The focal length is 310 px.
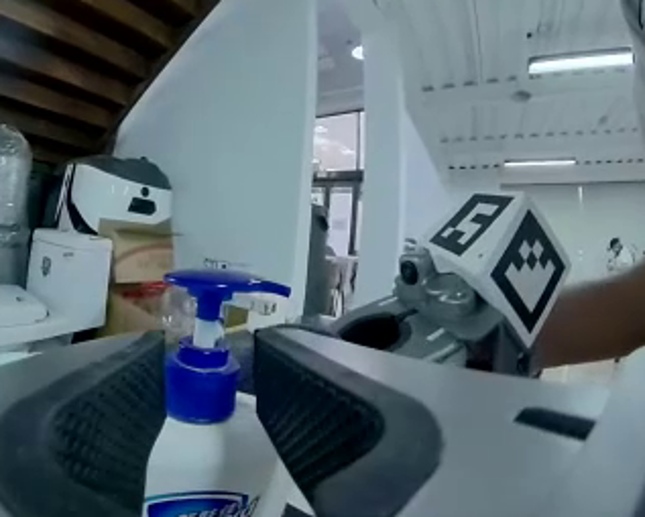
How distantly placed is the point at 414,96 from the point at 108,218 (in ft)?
11.32

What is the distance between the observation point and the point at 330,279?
2228 millimetres

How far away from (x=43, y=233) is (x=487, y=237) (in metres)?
1.30

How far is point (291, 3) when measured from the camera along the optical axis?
127.6 cm

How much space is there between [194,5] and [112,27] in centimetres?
53.4

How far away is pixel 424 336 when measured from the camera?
19.6 centimetres

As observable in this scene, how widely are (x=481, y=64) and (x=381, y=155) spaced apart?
6.118 ft

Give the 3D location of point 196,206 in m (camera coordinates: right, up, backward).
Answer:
(-0.651, 0.260, -1.503)

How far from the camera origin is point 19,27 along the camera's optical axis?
2.602 feet

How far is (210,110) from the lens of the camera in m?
1.48

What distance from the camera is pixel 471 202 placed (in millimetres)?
232

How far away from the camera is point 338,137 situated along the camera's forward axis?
16.524 ft

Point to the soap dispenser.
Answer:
(206, 497)

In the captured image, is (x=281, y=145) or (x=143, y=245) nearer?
(x=143, y=245)

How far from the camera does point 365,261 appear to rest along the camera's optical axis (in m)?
2.03

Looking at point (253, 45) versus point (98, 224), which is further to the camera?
point (253, 45)

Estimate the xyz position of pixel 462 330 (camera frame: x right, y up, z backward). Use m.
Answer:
(0.081, -0.042, -0.186)

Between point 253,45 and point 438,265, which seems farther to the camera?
point 253,45
